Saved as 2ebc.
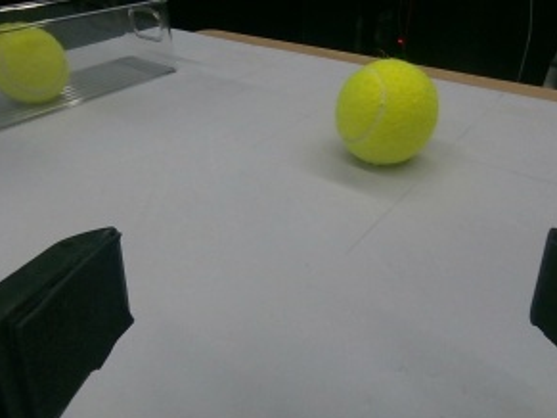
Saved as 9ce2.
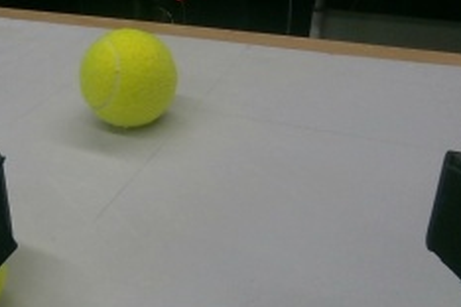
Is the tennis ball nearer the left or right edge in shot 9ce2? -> Left
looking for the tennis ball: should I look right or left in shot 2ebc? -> Right
